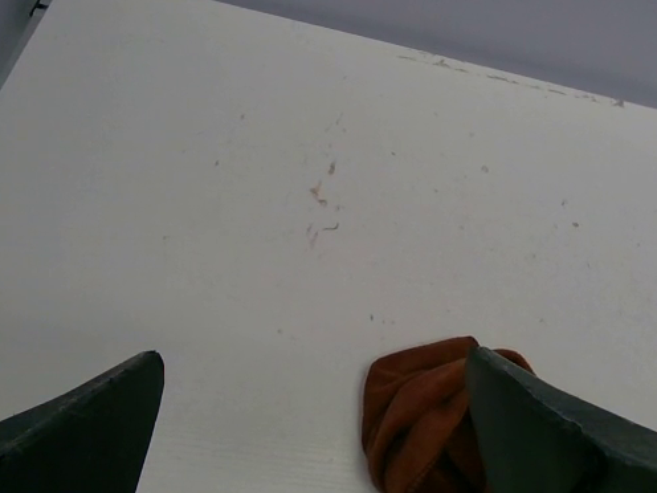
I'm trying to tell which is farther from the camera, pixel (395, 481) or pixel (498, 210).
Pixel (498, 210)
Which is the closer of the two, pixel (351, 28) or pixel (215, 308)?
Pixel (215, 308)
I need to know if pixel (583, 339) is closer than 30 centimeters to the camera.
No
